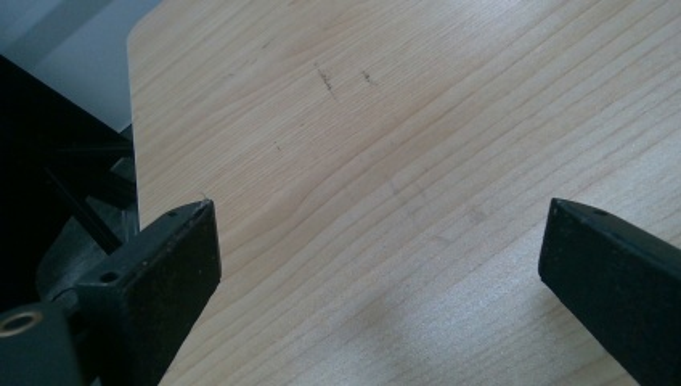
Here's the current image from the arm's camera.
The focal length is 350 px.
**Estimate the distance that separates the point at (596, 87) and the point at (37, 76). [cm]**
roughly 155.7 centimeters

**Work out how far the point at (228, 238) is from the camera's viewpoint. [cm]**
roughly 18.7 centimeters

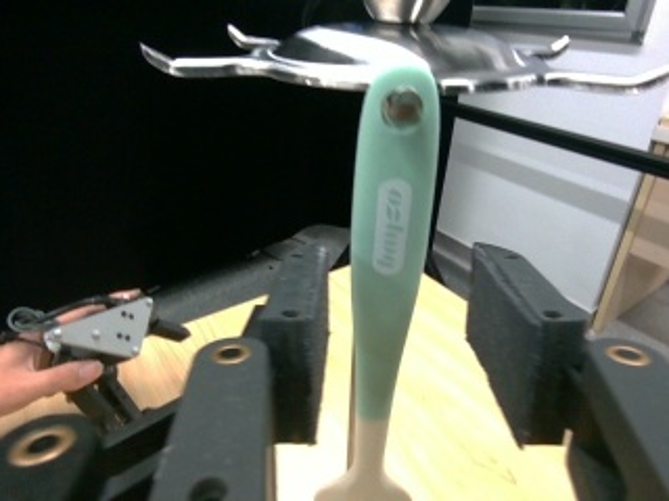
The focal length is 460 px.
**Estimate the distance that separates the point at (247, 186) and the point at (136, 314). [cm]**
roughly 127.4 centimeters

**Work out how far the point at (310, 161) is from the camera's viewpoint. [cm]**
roughly 177.0 centimeters

